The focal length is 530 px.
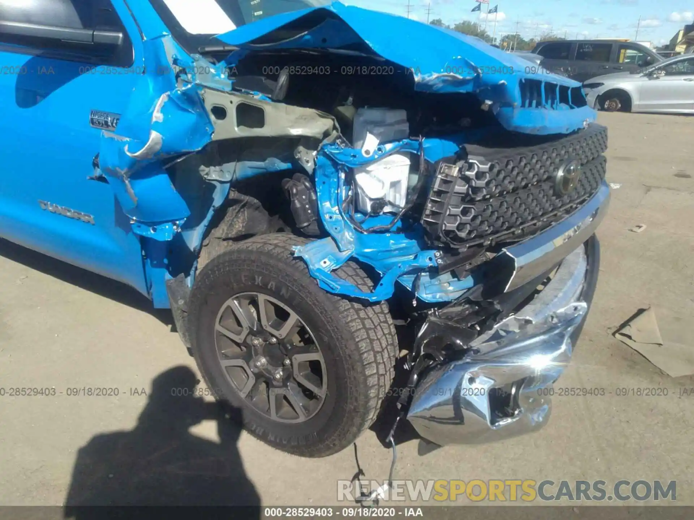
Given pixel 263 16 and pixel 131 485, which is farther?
pixel 263 16

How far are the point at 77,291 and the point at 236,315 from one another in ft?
6.06

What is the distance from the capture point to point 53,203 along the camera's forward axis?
2.78 m

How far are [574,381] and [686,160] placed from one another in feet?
20.2

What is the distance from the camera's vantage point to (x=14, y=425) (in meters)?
2.48

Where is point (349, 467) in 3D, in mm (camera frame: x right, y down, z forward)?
(12, 909, 2318)

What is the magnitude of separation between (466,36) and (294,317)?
146 cm

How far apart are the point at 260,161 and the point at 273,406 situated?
1.06 meters

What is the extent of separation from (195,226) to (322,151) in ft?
2.42

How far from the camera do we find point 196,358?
8.26 ft

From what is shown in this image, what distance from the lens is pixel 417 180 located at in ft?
6.67

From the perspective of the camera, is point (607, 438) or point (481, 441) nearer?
point (481, 441)

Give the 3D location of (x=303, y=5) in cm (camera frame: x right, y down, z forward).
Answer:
(-28, -161, 336)

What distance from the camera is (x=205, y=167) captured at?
222 centimetres

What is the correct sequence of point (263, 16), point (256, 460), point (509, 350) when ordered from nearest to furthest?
point (509, 350) < point (256, 460) < point (263, 16)

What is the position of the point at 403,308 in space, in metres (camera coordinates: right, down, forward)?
(0.25, 0.22, 2.36)

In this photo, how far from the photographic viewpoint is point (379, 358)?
6.55ft

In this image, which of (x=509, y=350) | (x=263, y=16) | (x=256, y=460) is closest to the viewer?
(x=509, y=350)

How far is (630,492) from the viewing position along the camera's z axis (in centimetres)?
221

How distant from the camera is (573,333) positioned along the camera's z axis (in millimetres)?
2275

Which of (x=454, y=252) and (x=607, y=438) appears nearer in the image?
(x=454, y=252)

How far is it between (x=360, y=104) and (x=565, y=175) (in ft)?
2.95

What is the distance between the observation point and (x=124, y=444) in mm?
2400
